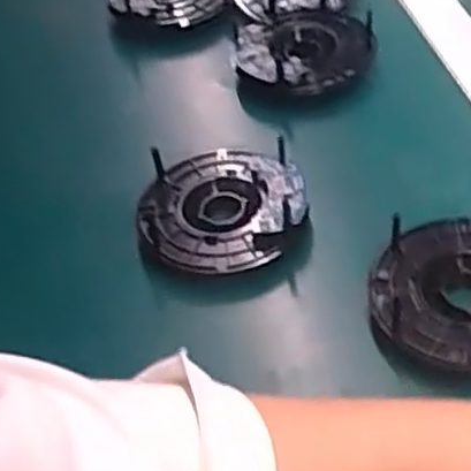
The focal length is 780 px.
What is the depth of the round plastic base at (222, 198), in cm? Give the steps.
Edge pixels: (137, 206), (309, 207)
Physical size ~ 10.4 cm
Apparent size = sqrt((309 - 137)**2 + (207 - 206)**2) = 172 px
Depth = focal length * physical size / apparent size = 780 * 10.4 / 172 = 47.2 cm
